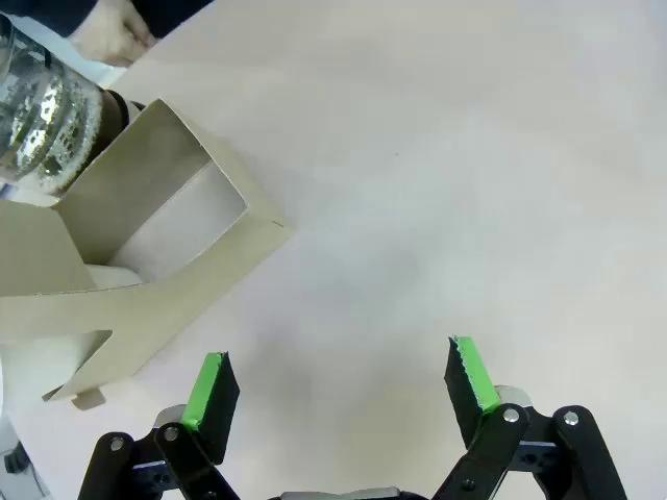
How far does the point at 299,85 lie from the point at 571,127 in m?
0.21

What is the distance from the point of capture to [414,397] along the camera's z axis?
23.4cm

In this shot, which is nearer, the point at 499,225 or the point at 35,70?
the point at 35,70

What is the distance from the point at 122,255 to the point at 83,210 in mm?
67

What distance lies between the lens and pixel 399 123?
0.25 m

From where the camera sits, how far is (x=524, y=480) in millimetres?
216

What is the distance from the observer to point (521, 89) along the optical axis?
236mm

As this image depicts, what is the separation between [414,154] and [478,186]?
0.160 ft

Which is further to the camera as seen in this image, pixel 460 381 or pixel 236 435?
pixel 236 435

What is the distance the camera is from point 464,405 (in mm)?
111

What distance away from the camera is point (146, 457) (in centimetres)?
8.4

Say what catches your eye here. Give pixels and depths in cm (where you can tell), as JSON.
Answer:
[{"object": "carrier", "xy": [189, 293], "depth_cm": 21.4}, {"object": "glass jug", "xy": [42, 116]}]

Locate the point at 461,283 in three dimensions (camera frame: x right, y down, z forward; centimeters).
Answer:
(8.3, 1.8, 23.5)

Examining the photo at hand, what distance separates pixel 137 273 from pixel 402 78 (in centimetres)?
24.9

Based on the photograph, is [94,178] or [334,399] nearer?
[94,178]

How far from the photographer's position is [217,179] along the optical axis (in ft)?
0.87

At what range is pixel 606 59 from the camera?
0.23 meters

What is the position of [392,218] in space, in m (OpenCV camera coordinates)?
(0.039, -0.024, 0.244)
